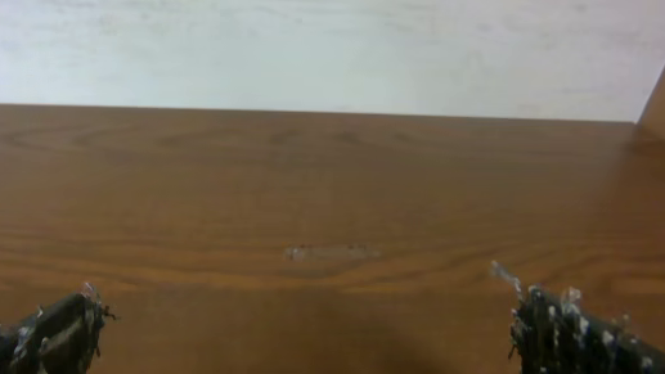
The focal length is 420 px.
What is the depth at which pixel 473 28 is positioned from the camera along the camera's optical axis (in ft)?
1.90

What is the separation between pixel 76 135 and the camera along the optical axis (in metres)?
0.50

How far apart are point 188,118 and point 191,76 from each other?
0.199 ft

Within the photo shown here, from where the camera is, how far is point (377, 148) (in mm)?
535

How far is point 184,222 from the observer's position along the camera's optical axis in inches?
14.86

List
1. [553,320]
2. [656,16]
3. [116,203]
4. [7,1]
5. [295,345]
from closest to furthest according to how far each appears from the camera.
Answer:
[553,320] < [295,345] < [116,203] < [7,1] < [656,16]

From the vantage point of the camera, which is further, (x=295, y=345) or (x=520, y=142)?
(x=520, y=142)

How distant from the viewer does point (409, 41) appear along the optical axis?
577 millimetres

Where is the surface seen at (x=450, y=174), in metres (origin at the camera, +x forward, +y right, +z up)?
(0.494, 0.135, 0.015)

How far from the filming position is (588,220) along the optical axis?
17.29 inches

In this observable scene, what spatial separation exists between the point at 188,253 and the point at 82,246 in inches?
3.59

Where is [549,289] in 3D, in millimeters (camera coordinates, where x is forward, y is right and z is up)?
(350, 174, -83)

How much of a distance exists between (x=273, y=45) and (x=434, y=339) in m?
0.42

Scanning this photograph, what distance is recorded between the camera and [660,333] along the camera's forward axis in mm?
324

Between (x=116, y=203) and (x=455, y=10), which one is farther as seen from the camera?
(x=455, y=10)

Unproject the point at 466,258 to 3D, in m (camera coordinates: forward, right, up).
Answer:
(0.372, 0.115, -0.062)

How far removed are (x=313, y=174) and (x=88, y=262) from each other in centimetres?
24.0

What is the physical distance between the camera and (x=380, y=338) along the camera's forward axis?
0.29 meters

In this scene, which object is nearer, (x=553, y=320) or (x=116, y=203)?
(x=553, y=320)

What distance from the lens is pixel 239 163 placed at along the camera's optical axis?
473 millimetres

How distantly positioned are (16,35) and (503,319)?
2.127 feet

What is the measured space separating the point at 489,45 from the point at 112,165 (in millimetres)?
514

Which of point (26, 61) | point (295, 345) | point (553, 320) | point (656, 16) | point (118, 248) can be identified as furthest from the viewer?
point (656, 16)
